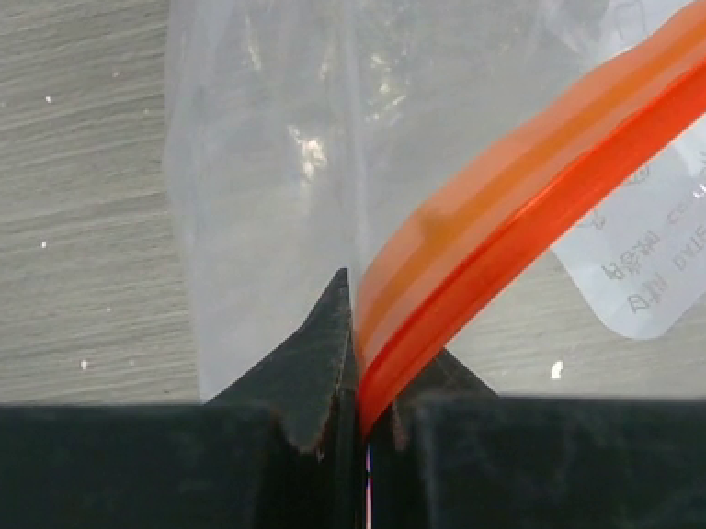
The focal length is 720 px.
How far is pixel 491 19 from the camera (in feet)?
1.034

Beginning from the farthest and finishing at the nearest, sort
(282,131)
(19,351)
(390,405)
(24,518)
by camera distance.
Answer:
(19,351)
(282,131)
(390,405)
(24,518)

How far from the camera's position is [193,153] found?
34.3 cm

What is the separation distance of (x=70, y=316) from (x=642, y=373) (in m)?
0.285

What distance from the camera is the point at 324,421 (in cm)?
7.7

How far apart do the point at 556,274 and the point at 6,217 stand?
27.2cm

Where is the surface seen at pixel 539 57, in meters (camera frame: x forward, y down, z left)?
(0.317, -0.093, -0.084)

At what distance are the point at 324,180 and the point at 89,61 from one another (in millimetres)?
125

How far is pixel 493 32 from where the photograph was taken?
0.317 meters

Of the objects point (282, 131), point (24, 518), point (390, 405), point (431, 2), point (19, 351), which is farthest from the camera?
point (19, 351)

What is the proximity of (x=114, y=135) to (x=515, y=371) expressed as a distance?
0.224 meters

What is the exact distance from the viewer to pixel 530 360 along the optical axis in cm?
34.9

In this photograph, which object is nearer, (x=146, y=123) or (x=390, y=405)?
(x=390, y=405)

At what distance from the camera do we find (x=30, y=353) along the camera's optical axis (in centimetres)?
38.4

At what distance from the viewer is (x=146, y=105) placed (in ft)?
1.112

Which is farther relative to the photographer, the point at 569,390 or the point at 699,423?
the point at 569,390

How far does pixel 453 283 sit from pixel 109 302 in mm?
302

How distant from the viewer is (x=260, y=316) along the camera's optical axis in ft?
1.194

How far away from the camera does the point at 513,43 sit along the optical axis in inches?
12.47

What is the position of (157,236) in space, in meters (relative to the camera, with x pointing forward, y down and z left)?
(0.356, -0.014, 0.096)

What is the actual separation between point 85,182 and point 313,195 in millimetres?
113

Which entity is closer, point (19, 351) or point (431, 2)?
point (431, 2)

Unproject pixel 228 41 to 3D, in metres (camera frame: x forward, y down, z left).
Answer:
(0.327, -0.103, 0.057)
